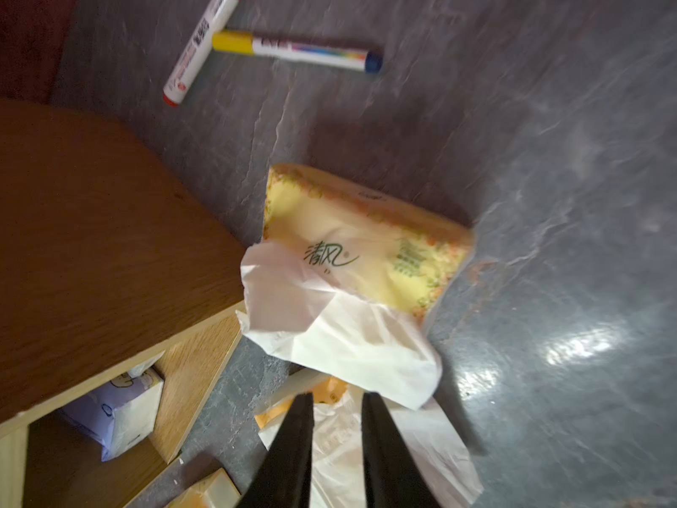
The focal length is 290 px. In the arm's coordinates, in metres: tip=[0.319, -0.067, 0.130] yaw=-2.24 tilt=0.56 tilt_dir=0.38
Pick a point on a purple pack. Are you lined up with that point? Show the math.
Purple pack: at (121, 409)
Going straight down, the gripper lands at: (385, 340)
Offset right in the image ≈ -0.279 m
Offset up in the image ≈ -0.144 m
Image right, in the arm's axes = (cos(yaw), sin(yaw)) = (cos(-2.24), sin(-2.24)) = (-0.620, -0.784)
Image up, in the arm's axes = (-sin(yaw), cos(yaw)) = (0.784, -0.620)
Move = offset right × image right + offset up × image up = -0.279 × (-0.620, -0.784) + (-0.144) × (0.784, -0.620) = (0.060, 0.308) m
Goal = tip + move = (0.319, -0.067) + (0.060, 0.308) = (0.379, 0.241) m
Length of the move = √(0.060² + 0.308²) = 0.314 m
Lined up (within 0.02 m)? 0.314 ≥ 0.02, so no
